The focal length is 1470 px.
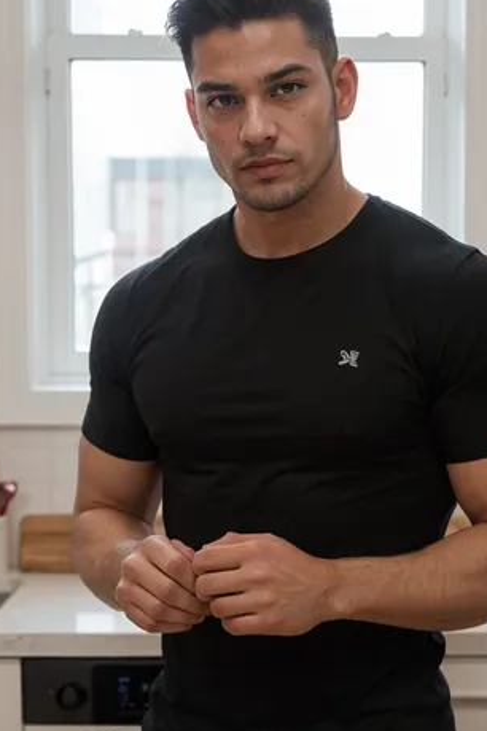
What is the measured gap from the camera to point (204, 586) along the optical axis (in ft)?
4.74

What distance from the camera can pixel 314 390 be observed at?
1653mm

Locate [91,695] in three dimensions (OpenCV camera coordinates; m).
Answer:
(-0.25, 0.55, 2.44)

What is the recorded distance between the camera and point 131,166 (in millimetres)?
3195

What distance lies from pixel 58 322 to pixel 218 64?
1.61 meters

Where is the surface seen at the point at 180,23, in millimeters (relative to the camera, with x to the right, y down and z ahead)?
(-72, -393, 1704)

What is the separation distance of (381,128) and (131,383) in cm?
156

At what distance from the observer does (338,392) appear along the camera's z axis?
64.7 inches

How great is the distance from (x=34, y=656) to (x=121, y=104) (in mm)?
1293

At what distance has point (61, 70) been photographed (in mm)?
3152

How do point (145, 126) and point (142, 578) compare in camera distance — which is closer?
point (142, 578)

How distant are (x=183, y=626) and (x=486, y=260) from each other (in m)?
0.54

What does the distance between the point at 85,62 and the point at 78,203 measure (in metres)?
0.30

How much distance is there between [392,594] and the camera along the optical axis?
1545 millimetres

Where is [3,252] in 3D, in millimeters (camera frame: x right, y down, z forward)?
(-488, -230, 3006)

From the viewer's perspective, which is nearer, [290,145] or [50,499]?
[290,145]

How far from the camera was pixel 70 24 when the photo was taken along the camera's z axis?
3.17 m

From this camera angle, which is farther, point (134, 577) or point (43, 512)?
point (43, 512)

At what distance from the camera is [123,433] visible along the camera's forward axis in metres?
1.83

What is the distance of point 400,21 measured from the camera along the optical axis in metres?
3.20

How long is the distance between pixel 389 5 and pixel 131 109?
0.60 meters
